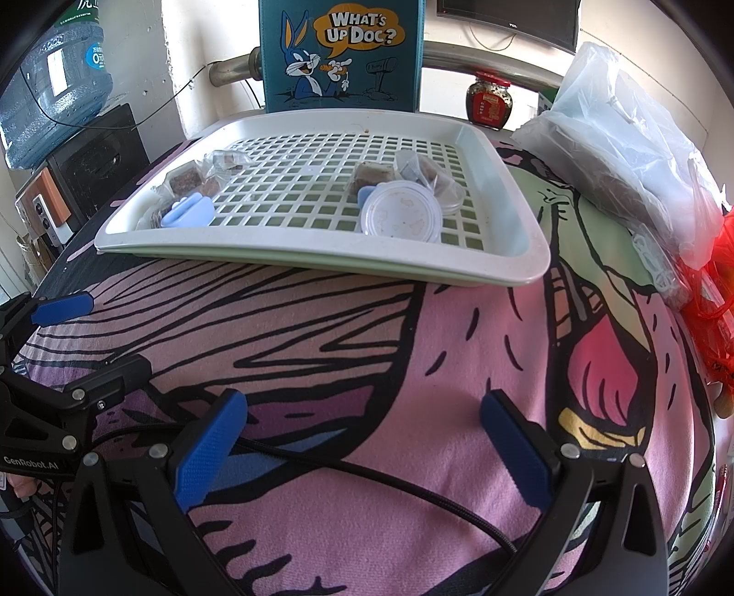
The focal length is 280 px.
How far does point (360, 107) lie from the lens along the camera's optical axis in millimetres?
364

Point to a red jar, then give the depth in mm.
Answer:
(488, 103), 340 mm

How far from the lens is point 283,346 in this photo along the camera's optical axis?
5.12 inches

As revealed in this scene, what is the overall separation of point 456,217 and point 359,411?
0.450 feet

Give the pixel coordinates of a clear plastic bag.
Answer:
[632, 137]

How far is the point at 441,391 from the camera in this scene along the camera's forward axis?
0.12 metres

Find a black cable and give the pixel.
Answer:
(367, 474)

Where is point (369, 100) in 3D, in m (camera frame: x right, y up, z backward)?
(0.009, 0.329, -0.354)

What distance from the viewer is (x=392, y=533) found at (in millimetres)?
80

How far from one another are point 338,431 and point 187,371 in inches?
3.24

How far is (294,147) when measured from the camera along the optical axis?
9.98 inches

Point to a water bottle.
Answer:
(55,87)

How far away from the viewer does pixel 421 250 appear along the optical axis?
0.12 m

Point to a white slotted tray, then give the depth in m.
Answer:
(527, 256), 0.118 m

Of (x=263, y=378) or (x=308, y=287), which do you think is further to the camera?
(x=308, y=287)

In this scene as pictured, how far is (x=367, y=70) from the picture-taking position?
0.32m

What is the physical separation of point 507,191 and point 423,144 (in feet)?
0.47

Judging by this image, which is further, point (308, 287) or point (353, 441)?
point (308, 287)

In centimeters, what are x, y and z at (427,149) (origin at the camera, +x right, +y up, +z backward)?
(6.5, 16.4, -24.9)

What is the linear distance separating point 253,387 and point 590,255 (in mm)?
252

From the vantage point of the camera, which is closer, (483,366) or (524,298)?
(483,366)

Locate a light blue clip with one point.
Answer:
(189, 214)

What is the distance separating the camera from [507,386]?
11.5 centimetres
